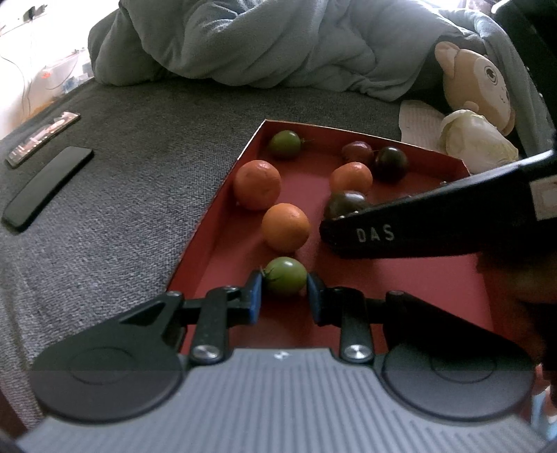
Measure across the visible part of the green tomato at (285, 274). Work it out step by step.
Real span ≈ 2.5 cm
Opposite edges: (285, 256), (285, 297)
Span in pixels = 297 − 256 = 41 px
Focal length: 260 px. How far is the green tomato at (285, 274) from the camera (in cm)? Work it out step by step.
Distance = focal length × real span / span in pixels = 260 × 2.5 / 41 = 15.9 cm
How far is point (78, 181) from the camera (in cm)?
22.8
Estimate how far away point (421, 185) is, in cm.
25.7
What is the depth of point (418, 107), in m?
0.424
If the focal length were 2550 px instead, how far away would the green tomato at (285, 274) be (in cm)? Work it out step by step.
Distance = focal length × real span / span in pixels = 2550 × 2.5 / 41 = 155.5 cm
